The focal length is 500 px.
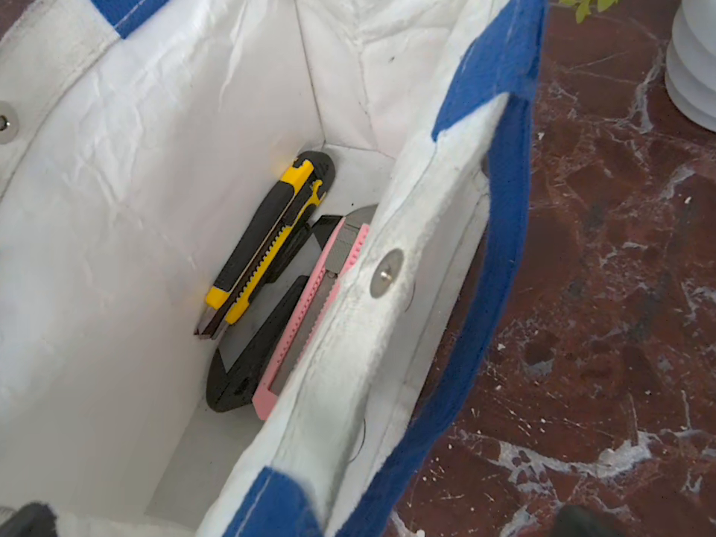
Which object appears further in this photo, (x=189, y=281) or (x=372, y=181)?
(x=372, y=181)

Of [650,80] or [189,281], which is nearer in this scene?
[189,281]

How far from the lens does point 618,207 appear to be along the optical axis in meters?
0.373

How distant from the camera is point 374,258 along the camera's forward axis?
145 millimetres

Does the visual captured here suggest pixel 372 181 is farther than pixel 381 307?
Yes

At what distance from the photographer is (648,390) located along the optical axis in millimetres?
330

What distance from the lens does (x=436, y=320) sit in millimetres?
340

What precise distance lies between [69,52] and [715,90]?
38.0 cm

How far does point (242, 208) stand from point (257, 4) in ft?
0.437

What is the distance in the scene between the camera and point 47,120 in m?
0.183

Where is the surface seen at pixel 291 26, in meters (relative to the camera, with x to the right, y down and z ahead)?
(-0.038, -0.126, 0.272)

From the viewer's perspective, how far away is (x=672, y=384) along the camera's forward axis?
1.084ft

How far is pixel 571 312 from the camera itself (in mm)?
350

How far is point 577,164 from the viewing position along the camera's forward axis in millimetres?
388

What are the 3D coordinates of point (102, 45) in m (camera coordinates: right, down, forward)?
(-0.106, -0.086, 0.192)

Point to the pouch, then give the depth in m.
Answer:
[97, 223], 0.220 m

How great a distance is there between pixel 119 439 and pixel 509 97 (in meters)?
0.241

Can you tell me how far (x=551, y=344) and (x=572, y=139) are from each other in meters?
0.150
